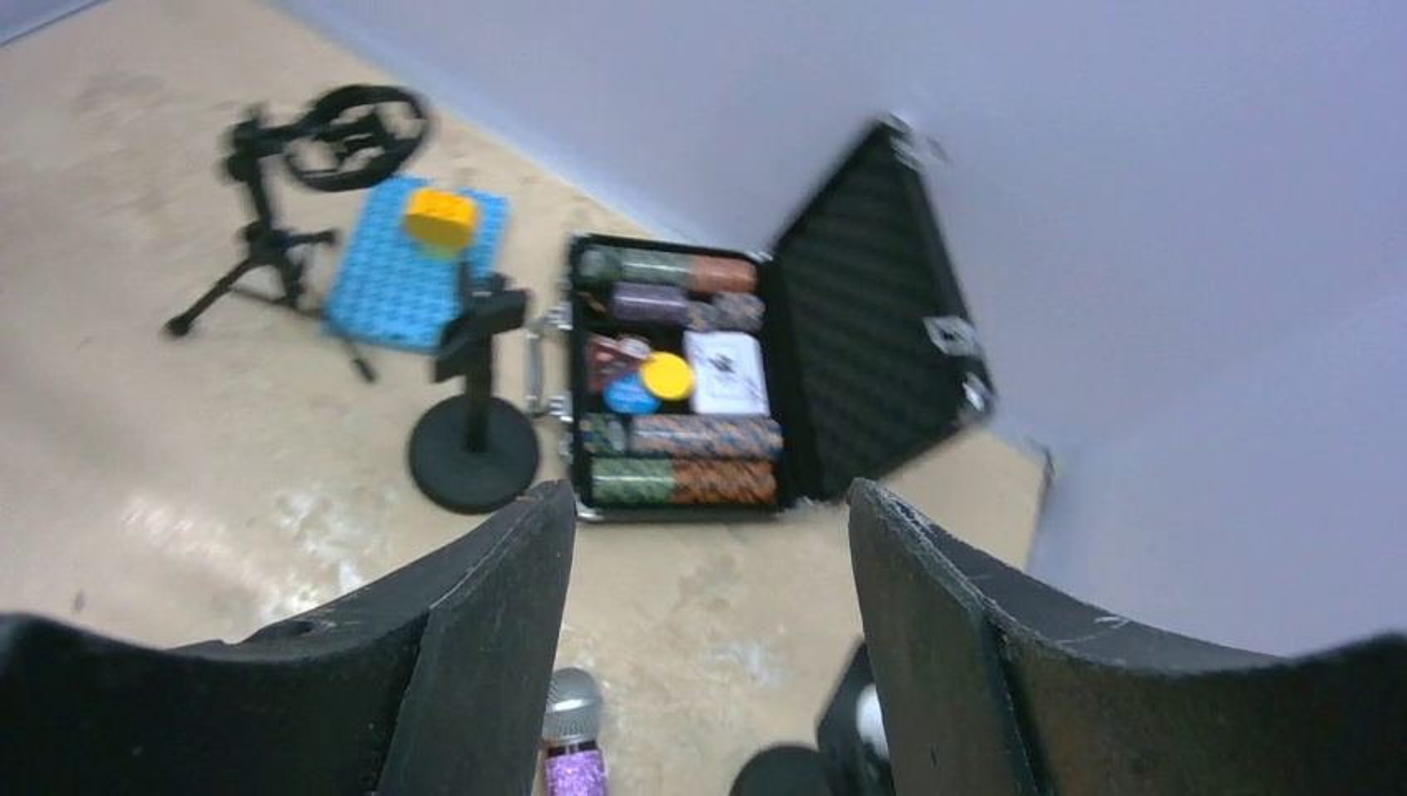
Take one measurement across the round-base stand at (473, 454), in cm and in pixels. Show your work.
Actual size ≈ 10.4 cm
Edges: (408, 454), (538, 454)
Size in the image = 538 − 408 = 130 px
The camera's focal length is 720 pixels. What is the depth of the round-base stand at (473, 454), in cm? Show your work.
Distance from the camera = focal length × actual size ÷ size in the image = 720 × 10.4 ÷ 130 = 57.6 cm
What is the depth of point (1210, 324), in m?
0.640
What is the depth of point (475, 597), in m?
0.096
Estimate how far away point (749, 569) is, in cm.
64.8
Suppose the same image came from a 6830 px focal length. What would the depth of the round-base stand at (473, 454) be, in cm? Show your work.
Distance from the camera = focal length × actual size ÷ size in the image = 6830 × 10.4 ÷ 130 = 546.4 cm
